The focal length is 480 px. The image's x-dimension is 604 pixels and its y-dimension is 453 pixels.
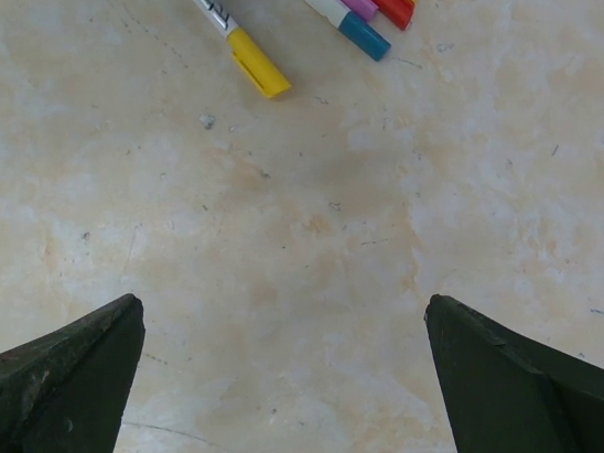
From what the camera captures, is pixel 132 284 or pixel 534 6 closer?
pixel 132 284

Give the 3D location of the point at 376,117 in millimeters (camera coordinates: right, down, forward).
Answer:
(43, -62, 276)

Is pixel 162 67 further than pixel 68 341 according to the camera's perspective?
Yes

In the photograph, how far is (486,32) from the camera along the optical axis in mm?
287

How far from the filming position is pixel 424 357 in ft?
0.884

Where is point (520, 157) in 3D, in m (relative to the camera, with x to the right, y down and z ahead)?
(0.130, -0.041, 0.284)

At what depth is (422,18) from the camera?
0.283 m

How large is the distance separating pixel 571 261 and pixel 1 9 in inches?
13.89

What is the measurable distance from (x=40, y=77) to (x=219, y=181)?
0.364 ft

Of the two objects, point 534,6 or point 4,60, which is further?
point 534,6

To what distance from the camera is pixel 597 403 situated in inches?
2.66

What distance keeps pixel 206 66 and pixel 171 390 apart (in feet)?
0.586

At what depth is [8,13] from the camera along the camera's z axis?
25.8cm

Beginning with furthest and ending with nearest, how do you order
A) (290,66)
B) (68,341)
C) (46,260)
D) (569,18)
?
(569,18) > (290,66) > (46,260) > (68,341)

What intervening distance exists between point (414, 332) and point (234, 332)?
0.102 meters

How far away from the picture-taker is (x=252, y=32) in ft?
0.891

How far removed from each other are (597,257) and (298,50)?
0.711 ft

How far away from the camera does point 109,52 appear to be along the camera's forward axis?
262 millimetres

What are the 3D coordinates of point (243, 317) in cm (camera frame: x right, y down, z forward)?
(-3.2, 5.0, 26.0)

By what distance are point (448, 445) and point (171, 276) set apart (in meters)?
0.183

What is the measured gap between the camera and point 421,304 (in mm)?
271

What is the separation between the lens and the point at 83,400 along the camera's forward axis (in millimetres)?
105

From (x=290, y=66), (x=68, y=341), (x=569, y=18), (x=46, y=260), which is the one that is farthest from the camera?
(x=569, y=18)
